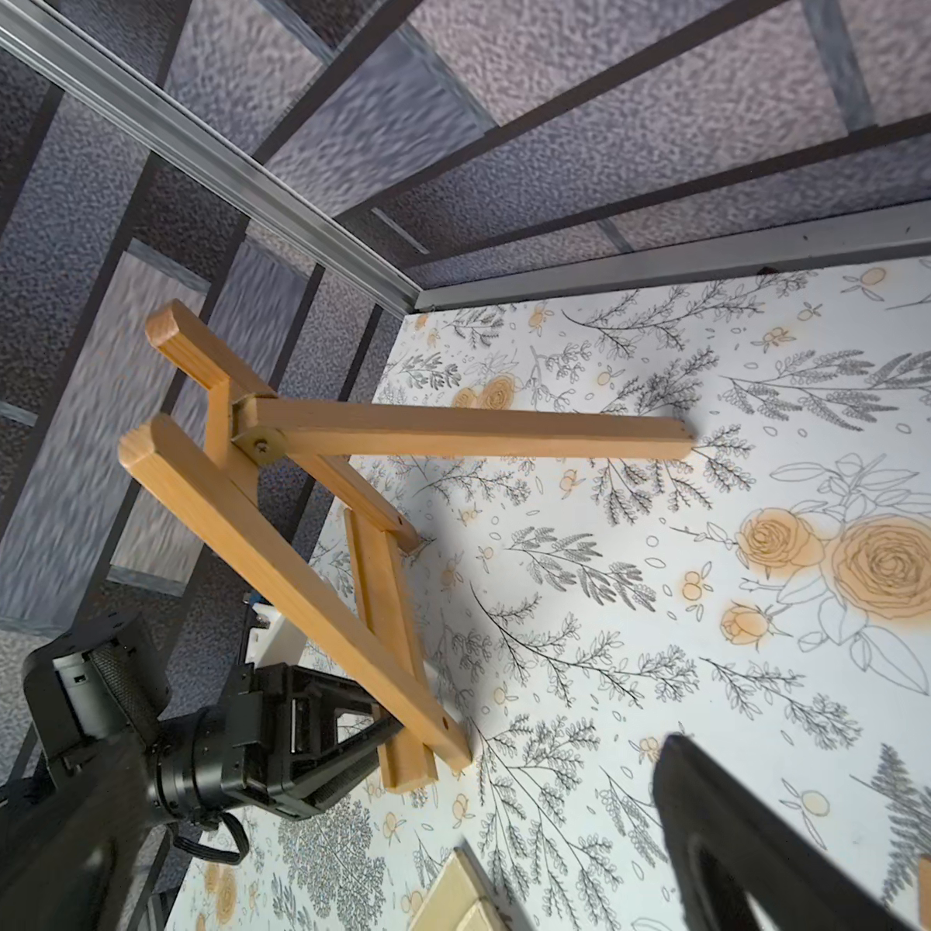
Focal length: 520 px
### Break down the path from the hand to the wooden easel @ [260, 428] into its three gripper-frame parts.
Move the gripper 56 mm to the left, 8 mm up and 132 mm forward.

